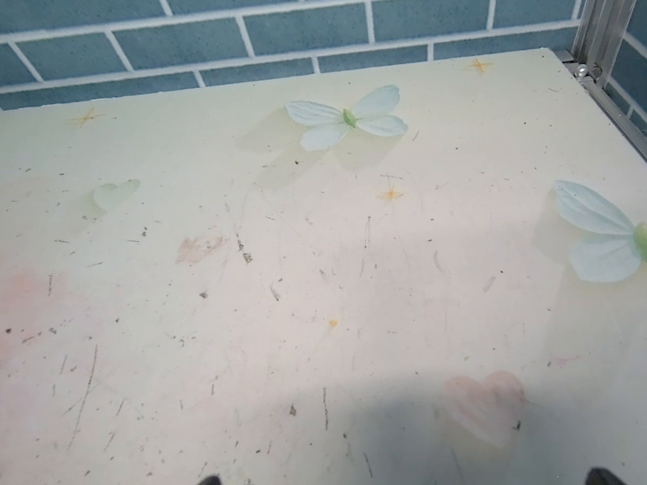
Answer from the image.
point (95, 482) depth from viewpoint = 6.7 in
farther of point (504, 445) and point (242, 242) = point (242, 242)
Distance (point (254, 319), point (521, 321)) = 5.7 in
